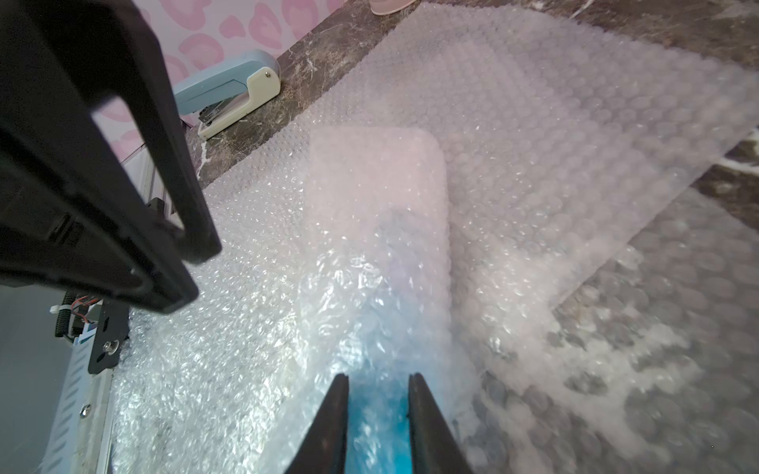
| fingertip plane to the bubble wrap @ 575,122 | 126 mm |
